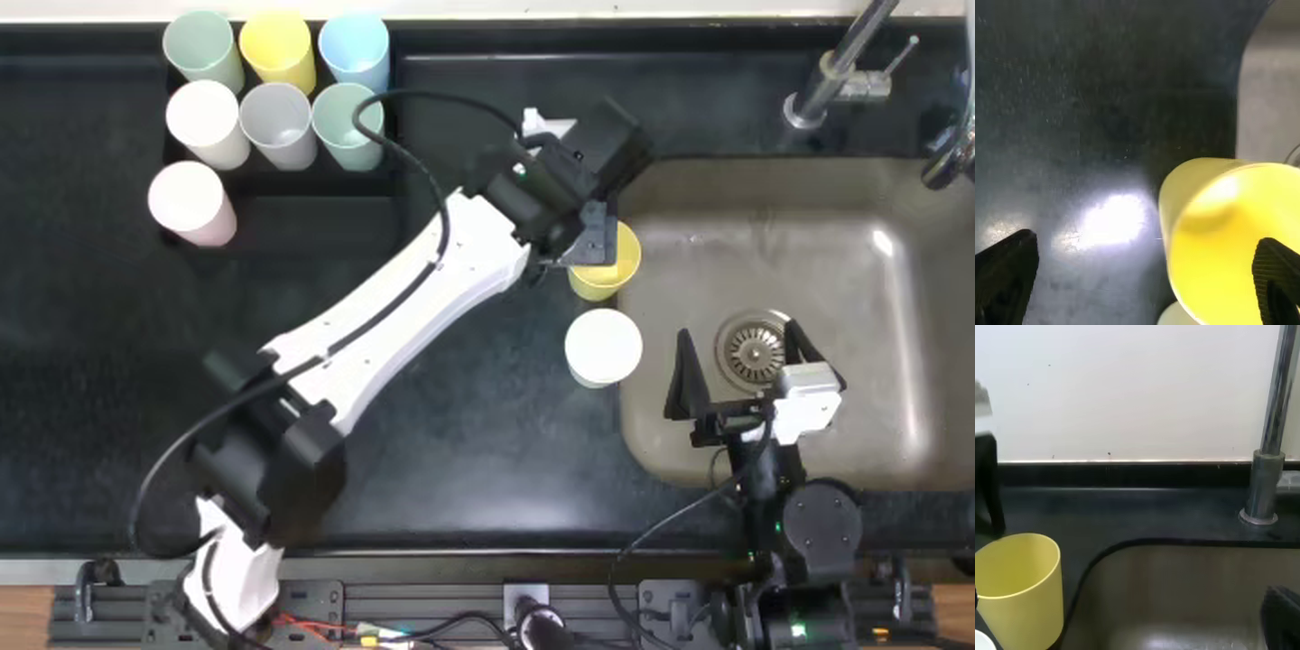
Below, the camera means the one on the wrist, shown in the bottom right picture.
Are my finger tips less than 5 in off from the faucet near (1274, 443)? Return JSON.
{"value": false}
